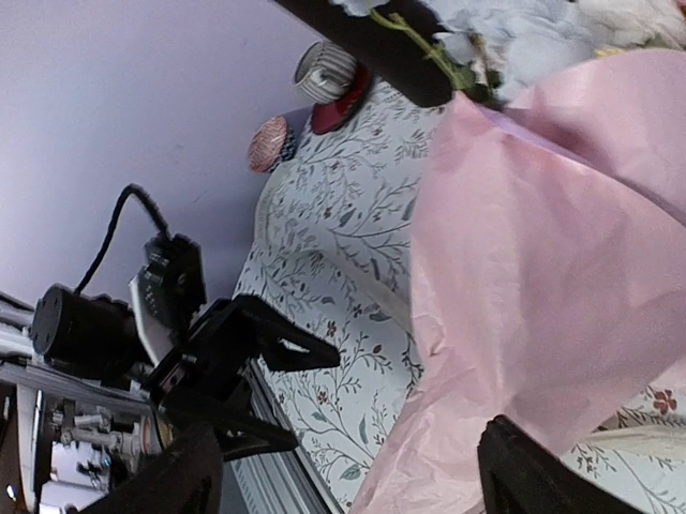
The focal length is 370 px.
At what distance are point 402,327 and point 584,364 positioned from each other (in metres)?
0.215

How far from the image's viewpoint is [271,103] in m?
0.686

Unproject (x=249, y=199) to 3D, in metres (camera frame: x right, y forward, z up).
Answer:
(-0.197, 0.729, 0.114)

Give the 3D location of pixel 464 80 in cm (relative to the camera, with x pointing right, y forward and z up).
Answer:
(7.3, 19.6, 10.6)

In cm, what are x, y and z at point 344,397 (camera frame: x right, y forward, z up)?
(0.0, 34.8, -14.3)

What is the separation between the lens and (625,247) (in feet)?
0.341

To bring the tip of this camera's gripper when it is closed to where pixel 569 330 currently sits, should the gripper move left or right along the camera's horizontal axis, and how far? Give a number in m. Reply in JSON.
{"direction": "right", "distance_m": 0.075}

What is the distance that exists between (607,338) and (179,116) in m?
0.714

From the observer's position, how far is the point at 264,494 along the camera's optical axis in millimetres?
406

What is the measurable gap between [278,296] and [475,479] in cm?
43.3

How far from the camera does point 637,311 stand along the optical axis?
0.100 metres

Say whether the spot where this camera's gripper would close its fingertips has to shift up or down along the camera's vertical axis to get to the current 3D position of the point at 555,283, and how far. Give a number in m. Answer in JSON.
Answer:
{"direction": "up", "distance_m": 0.042}

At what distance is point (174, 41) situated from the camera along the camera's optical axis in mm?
555

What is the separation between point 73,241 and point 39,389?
14.21 inches

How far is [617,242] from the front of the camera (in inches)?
4.13

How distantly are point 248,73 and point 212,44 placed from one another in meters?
0.094

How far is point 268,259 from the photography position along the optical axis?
603mm

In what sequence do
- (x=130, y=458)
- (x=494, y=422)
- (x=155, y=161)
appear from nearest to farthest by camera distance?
(x=494, y=422), (x=155, y=161), (x=130, y=458)

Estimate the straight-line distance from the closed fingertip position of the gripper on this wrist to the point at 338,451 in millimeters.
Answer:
274

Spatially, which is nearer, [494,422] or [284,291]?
[494,422]

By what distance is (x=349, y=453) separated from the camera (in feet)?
1.030

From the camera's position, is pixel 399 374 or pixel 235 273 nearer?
pixel 399 374

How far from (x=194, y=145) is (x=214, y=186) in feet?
0.309

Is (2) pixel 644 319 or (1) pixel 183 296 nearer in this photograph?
(2) pixel 644 319

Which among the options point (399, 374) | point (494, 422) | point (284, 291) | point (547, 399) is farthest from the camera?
point (284, 291)

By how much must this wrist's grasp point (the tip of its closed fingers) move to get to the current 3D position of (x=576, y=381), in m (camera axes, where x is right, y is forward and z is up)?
(0.081, 0.014, 0.007)

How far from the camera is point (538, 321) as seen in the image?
11.4 centimetres
